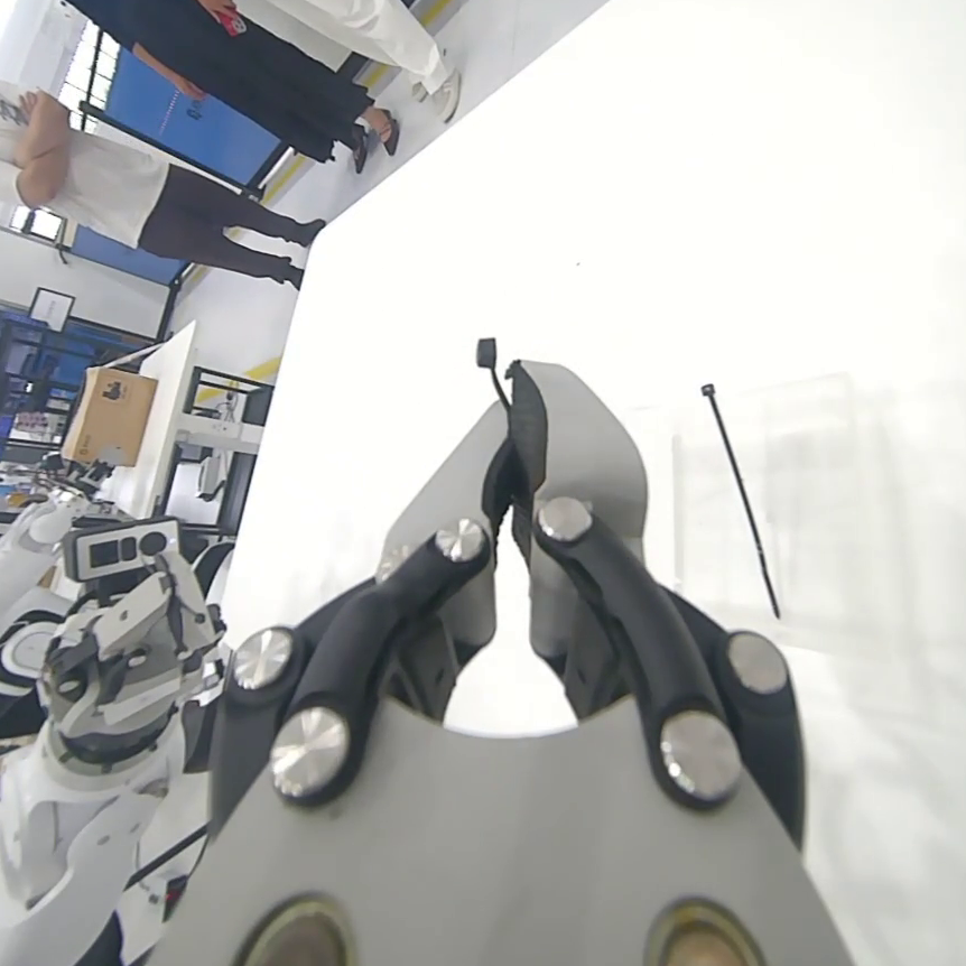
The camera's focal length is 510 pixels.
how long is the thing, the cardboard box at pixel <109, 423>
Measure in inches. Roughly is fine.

11 inches

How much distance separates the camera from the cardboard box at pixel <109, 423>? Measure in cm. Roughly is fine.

153 centimeters

